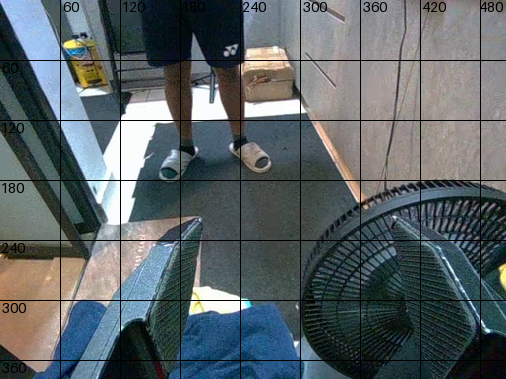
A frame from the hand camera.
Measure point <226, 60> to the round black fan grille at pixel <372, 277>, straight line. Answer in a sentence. Measured in 3D, the distance from point <226, 60> to the round black fan grille at pixel <372, 277> is 96.0 cm.
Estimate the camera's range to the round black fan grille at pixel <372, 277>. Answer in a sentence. The round black fan grille at pixel <372, 277> appears at a camera distance of 39.4 cm.
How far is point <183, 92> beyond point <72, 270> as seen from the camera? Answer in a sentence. How much farther point <183, 92> is than point <72, 270> from the camera: 22.3 cm.
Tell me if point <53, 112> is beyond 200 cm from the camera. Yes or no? no
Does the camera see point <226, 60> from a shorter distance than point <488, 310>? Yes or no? no
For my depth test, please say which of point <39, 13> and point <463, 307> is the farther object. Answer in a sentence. Between point <39, 13> and point <463, 307>, the one lying at greater depth is point <39, 13>.
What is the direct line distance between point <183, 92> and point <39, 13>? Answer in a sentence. Going straight from point <183, 92> to point <39, 13> covers 48.3 cm.
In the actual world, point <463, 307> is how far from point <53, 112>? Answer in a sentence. From point <463, 307> to point <53, 112> it is 107.4 cm.
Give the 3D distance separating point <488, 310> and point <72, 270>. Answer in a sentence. The distance of point <488, 310> from point <72, 270> is about 115.6 cm.
